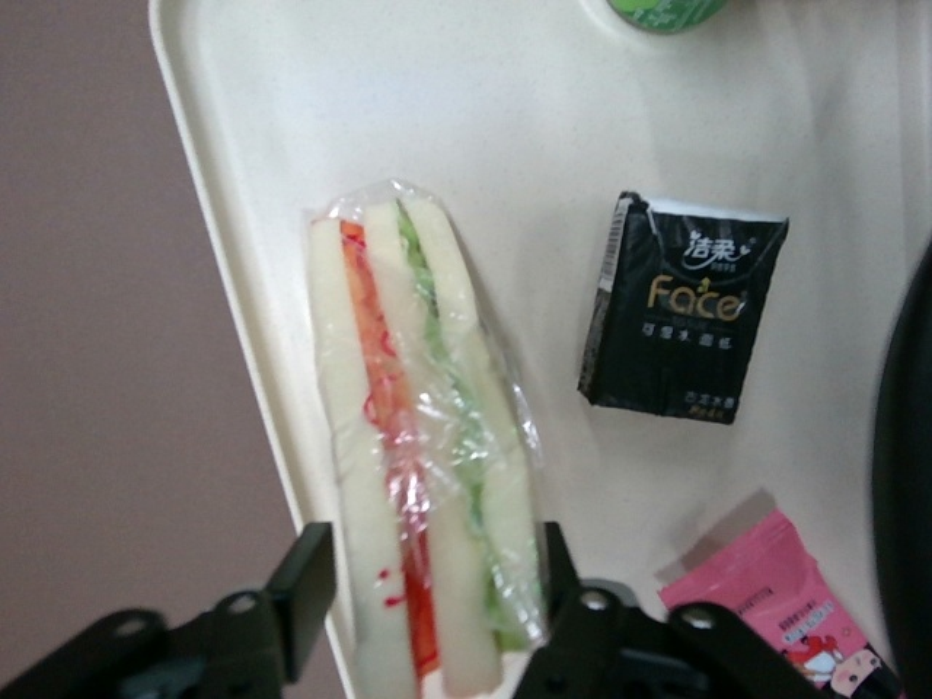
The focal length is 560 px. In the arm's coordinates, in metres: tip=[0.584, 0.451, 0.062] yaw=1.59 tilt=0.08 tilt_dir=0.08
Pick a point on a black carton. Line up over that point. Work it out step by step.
Black carton: pixel (685, 325)
Going straight down, the gripper lands at: (437, 543)
Offset right in the picture ≈ 0.078 m
Offset up in the picture ≈ 0.054 m
Picture right, in the arm's axes = (cos(yaw), sin(yaw)) = (cos(1.59), sin(1.59)) = (-0.019, 1.000)
Picture up, in the arm's axes = (-sin(yaw), cos(yaw)) = (-1.000, -0.019)
Move = offset right * picture right + offset up * picture up = 0.078 * (-0.019, 1.000) + 0.054 * (-1.000, -0.019) = (-0.055, 0.077) m
Goal = tip + move = (0.584, 0.451) + (-0.055, 0.077) = (0.529, 0.528) m
Distance to move = sqrt((-0.055)^2 + 0.077^2) = 0.095 m
Lined up to begin with (within 0.02 m)? 0.095 >= 0.02, so no
